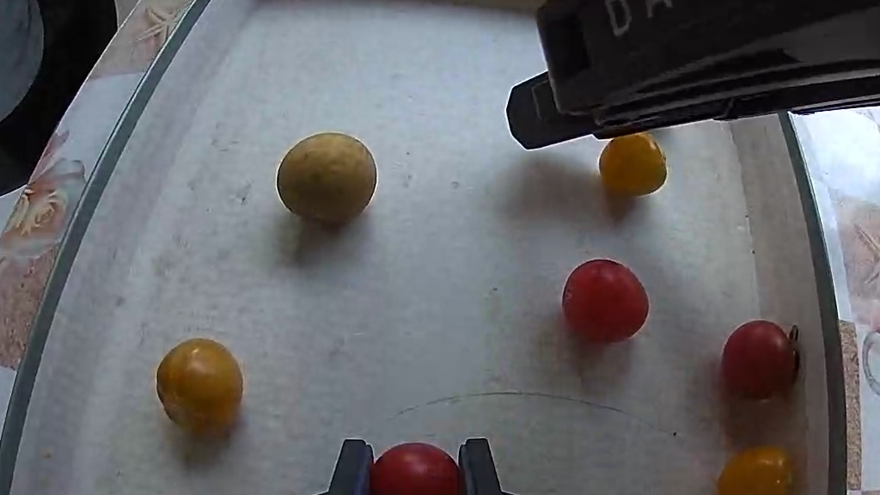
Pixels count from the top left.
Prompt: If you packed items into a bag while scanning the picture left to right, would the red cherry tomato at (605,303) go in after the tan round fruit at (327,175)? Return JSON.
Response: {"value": "yes"}

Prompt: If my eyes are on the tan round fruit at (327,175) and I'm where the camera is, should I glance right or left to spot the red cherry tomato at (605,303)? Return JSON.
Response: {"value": "right"}

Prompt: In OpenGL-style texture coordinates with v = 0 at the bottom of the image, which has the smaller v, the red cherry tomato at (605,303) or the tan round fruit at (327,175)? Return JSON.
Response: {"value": "the red cherry tomato"}

